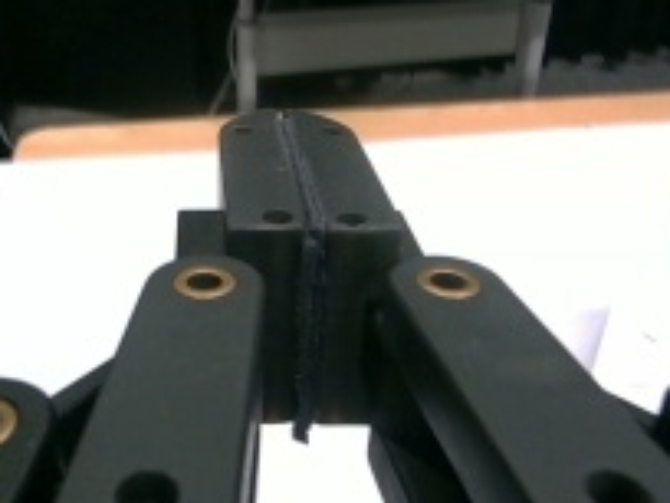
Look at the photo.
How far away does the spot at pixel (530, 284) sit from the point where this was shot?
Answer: 14.4 in.
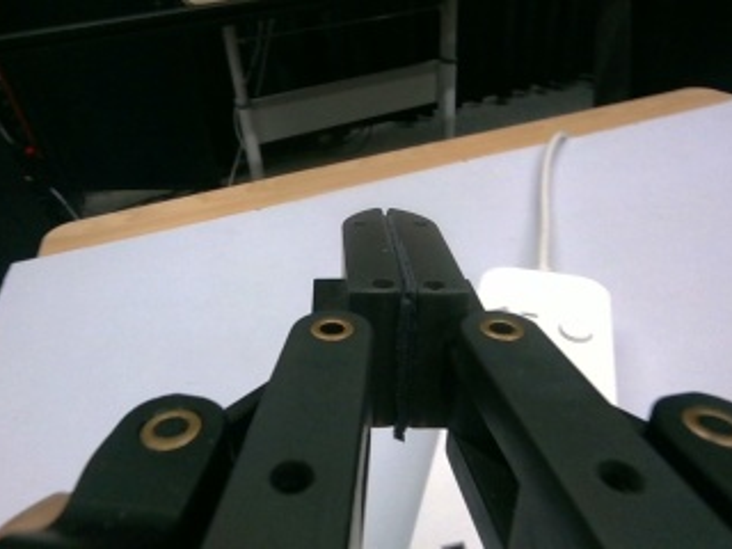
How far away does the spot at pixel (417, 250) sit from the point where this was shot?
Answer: 4.0 in.
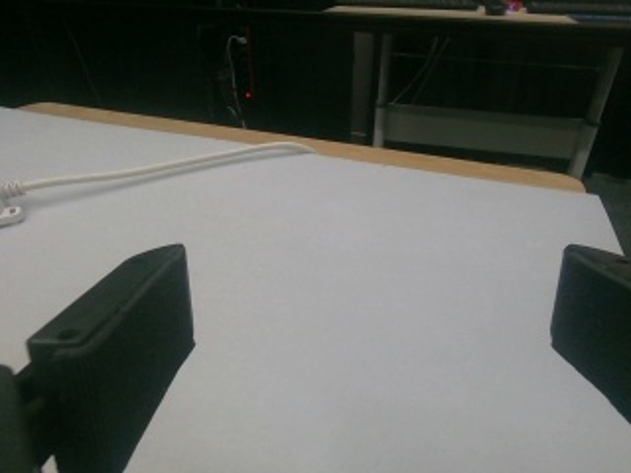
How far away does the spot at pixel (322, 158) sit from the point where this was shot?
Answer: 17.9 in.
